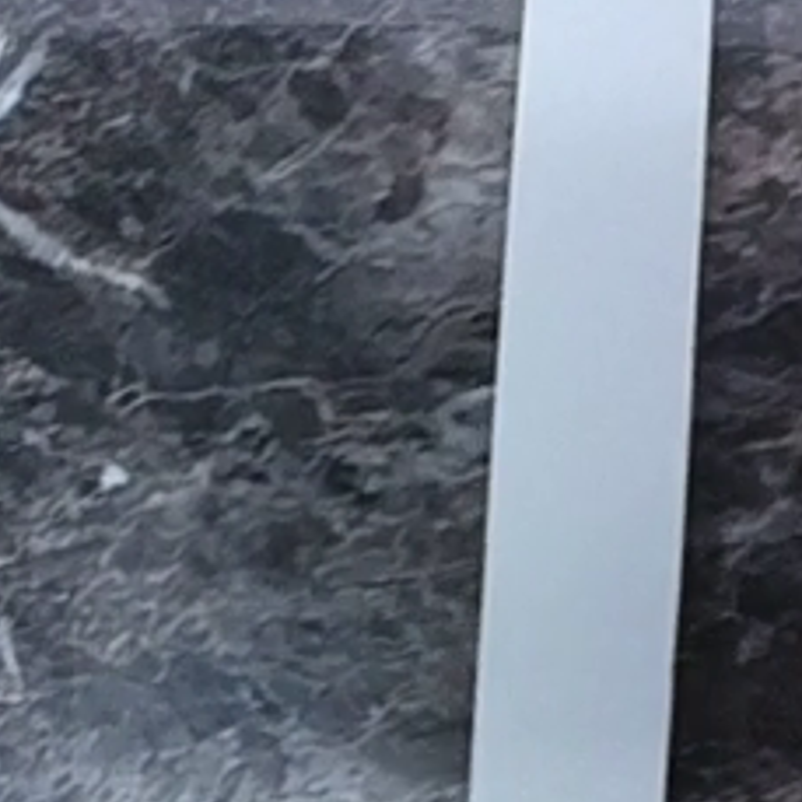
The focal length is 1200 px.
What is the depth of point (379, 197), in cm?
16.2
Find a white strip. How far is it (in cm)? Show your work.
Location: (614, 64)
Opposite edges: (488, 563), (676, 576)
Size in the image = √((676 - 488)² + (576 - 563)²) = 188 px
True size ≈ 2.6 cm
Distance from the camera = focal length × true size / size in the image = 1200 × 2.6 / 188 = 16.6 cm
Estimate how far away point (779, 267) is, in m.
0.16
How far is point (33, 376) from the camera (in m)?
0.17
